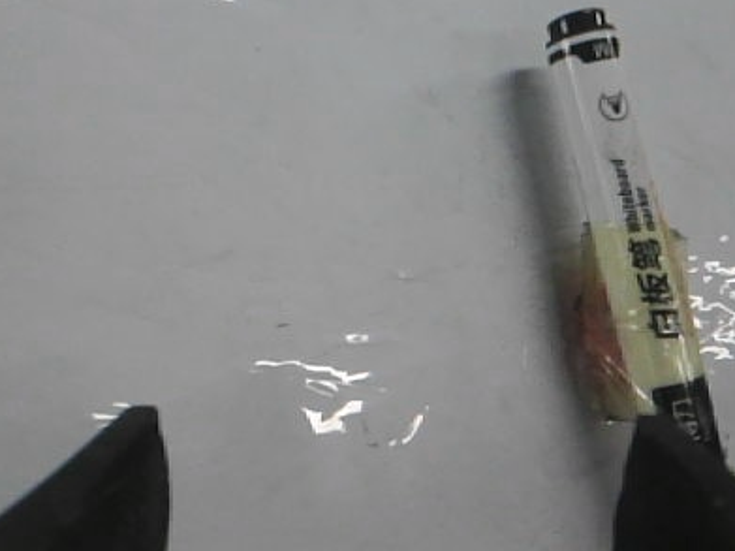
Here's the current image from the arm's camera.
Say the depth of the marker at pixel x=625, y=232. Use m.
0.195 metres.
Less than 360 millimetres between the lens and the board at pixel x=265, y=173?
Yes.
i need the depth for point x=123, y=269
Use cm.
19.0 centimetres.
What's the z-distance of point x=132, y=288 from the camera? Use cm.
19.0 centimetres.
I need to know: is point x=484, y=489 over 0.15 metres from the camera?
Yes.
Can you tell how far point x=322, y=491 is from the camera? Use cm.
20.2 centimetres.
